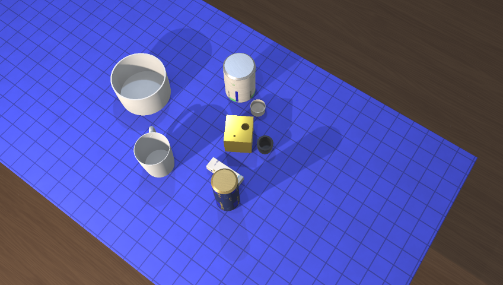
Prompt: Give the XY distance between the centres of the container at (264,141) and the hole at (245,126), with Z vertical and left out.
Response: Roughly 5 centimetres.

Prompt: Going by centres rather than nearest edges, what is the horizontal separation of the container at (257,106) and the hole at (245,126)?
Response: Roughly 8 centimetres.

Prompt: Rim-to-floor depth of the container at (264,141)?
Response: Roughly 2 centimetres.

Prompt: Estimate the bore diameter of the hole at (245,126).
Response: Roughly 2 centimetres.

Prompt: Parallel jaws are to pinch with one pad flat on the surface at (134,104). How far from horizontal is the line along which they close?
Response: Roughly 1°.

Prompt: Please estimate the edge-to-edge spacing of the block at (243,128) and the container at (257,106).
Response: Roughly 3 centimetres.

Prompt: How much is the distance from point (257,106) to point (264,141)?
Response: Roughly 9 centimetres.

